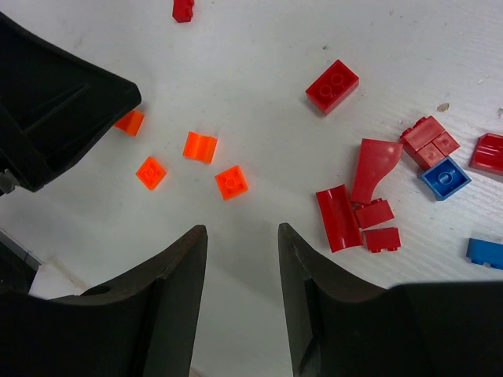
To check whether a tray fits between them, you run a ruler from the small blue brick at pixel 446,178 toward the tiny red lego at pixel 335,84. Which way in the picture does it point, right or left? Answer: left
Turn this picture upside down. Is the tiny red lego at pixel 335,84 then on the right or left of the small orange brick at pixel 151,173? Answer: left
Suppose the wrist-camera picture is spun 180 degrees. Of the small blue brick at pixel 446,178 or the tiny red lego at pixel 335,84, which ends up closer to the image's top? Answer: the small blue brick
